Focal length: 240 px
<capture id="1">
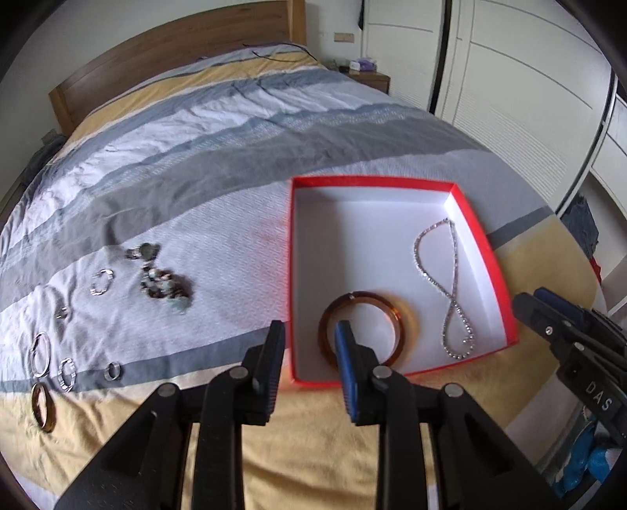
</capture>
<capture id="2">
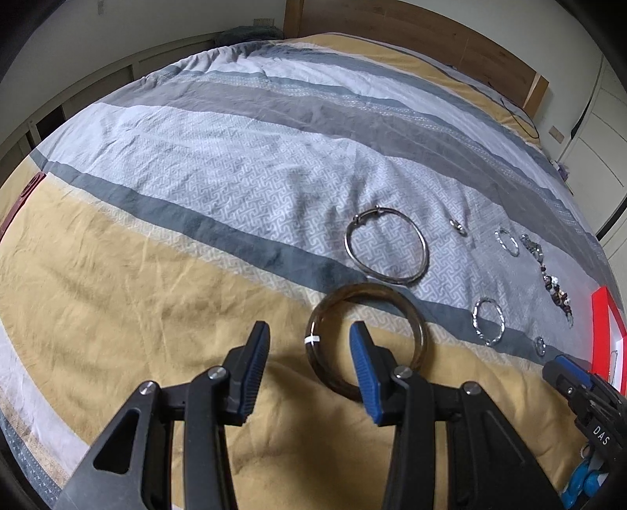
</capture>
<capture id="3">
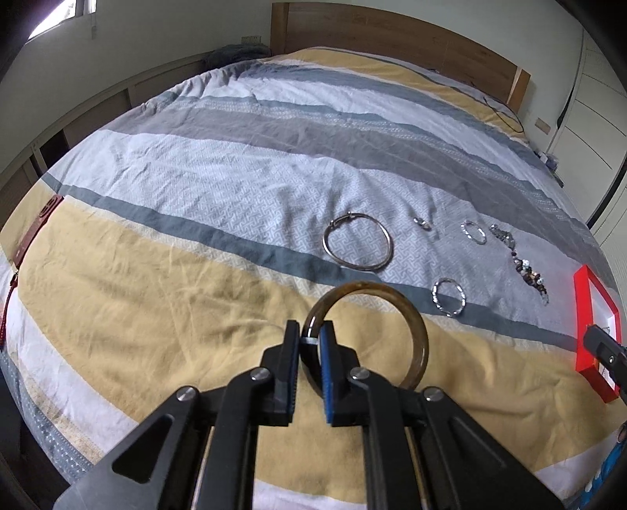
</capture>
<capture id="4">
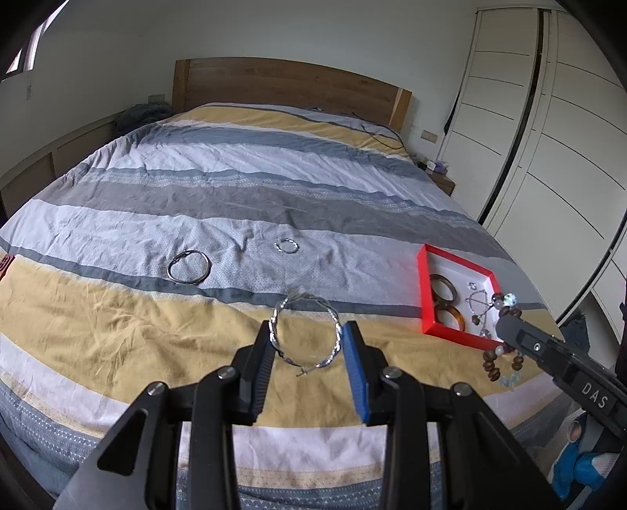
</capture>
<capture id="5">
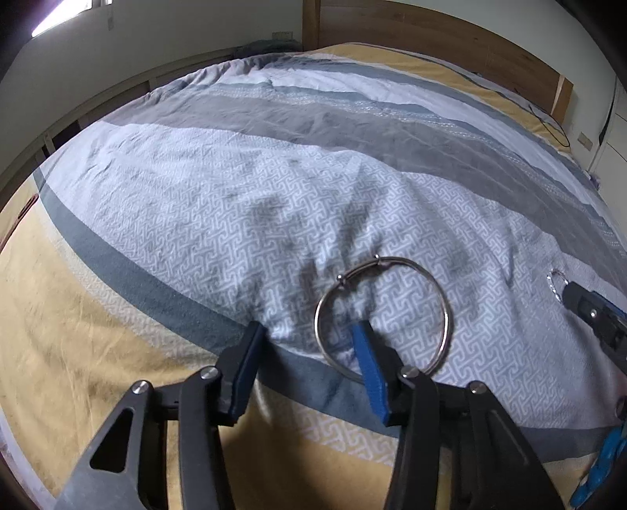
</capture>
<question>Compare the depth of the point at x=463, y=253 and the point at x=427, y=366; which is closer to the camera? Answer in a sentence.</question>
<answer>That would be the point at x=427, y=366.</answer>
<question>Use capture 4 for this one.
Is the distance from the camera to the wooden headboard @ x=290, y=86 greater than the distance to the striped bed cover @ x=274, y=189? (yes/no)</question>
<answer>Yes</answer>
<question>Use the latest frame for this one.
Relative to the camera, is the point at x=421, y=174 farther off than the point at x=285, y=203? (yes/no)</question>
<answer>Yes</answer>
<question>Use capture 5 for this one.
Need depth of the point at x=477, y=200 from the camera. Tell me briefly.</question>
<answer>Roughly 0.167 meters.</answer>
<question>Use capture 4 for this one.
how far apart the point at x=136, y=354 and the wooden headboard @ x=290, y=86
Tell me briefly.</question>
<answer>Looks like 1.856 meters.</answer>
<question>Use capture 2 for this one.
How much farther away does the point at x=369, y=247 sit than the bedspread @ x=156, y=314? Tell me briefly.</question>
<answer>Around 0.051 meters deeper.</answer>
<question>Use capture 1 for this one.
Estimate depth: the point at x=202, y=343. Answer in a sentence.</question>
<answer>It's about 0.193 meters away.</answer>
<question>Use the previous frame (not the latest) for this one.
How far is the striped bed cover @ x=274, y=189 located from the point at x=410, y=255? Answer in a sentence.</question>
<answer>My estimate is 0.366 meters.</answer>
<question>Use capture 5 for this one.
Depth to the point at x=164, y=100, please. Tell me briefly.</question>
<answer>0.371 meters, roughly.</answer>
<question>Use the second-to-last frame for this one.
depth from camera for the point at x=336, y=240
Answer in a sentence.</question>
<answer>Its depth is about 0.479 meters.</answer>
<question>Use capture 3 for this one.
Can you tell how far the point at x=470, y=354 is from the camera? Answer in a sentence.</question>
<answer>I'd say 0.169 meters.</answer>
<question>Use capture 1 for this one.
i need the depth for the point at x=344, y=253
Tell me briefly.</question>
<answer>Roughly 0.242 meters.</answer>
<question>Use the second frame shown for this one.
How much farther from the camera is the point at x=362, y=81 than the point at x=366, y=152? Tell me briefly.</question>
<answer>Roughly 0.228 meters.</answer>
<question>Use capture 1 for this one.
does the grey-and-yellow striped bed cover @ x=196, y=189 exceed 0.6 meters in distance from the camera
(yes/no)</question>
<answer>No</answer>
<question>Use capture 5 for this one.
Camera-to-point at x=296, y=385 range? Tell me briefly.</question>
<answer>Around 0.090 meters.</answer>
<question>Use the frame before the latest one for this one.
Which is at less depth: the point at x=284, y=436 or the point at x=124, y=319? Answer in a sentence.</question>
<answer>The point at x=284, y=436 is closer.</answer>
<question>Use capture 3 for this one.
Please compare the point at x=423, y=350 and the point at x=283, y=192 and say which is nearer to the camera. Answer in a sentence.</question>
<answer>That's the point at x=423, y=350.</answer>
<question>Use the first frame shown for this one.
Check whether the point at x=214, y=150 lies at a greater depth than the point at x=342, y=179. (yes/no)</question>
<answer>Yes</answer>
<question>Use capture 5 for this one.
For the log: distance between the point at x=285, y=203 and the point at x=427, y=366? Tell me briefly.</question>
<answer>~0.123 meters</answer>
